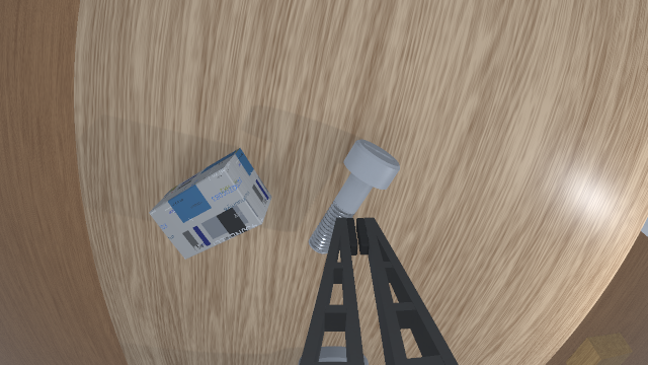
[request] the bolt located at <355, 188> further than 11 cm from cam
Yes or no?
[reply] Yes
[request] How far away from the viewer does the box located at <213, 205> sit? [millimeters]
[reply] About 220 mm from the camera.
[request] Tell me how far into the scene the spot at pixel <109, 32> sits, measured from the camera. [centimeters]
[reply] Somewhere near 20.8 cm.
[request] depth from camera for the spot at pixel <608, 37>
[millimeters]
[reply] Depth: 194 mm.
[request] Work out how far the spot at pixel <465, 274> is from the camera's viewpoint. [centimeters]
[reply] Its depth is about 29.9 cm.
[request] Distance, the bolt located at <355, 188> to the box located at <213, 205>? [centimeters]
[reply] About 10.4 cm, straight-line.
